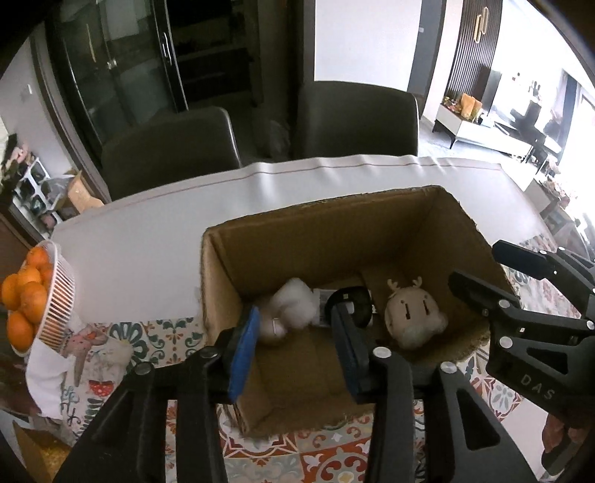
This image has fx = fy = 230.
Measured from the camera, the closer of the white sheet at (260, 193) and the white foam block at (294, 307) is the white foam block.
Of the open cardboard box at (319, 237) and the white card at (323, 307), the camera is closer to the open cardboard box.
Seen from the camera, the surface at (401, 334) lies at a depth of 220 millimetres.
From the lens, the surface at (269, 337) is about 238 millimetres away.
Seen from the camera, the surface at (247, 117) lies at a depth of 2003 millimetres.
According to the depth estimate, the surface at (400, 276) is 297 millimetres from the camera.
